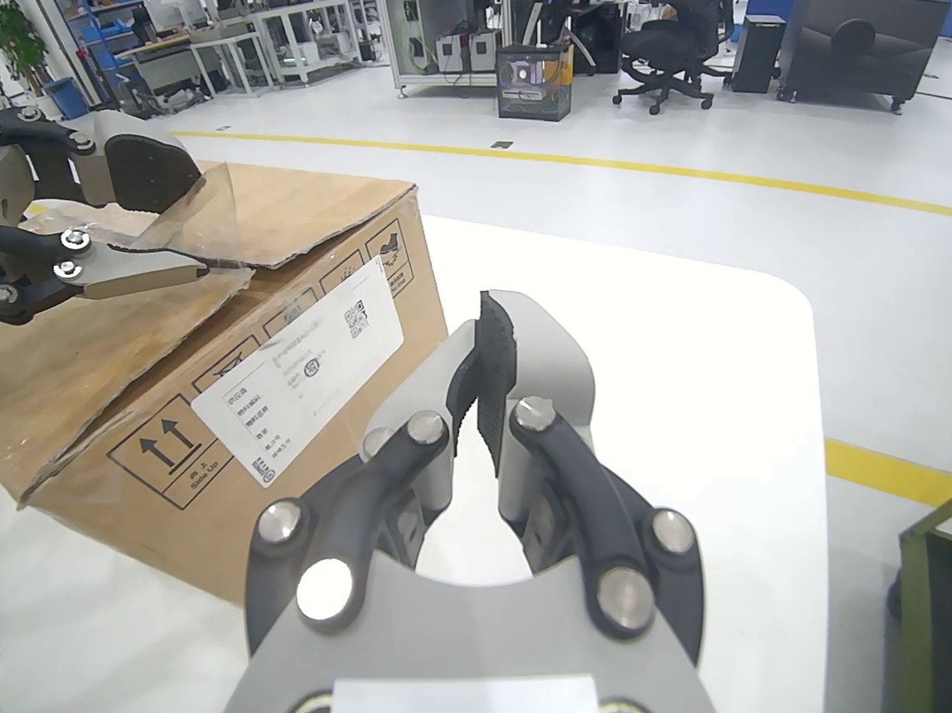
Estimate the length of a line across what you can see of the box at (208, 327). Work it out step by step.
True span ≈ 23.3 cm
Endpoints: (59, 519), (327, 174)
Span in pixels = sqrt((327 - 59)^2 + (519 - 174)^2) = 437 px
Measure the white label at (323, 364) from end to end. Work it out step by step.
True span ≈ 12.3 cm
Endpoints: (226, 447), (393, 305)
Span in pixels = sqrt((393 - 226)^2 + (447 - 305)^2) = 219 px
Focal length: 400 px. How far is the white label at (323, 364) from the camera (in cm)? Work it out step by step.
Distance from the camera = focal length * true span / span in pixels = 400 * 12.3 / 219 = 22.5 cm
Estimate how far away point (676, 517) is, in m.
0.07
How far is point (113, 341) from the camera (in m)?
0.17
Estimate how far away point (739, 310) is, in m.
0.38
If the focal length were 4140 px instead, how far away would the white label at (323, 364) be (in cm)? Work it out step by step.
Distance from the camera = focal length * true span / span in pixels = 4140 * 12.3 / 219 = 232.5 cm
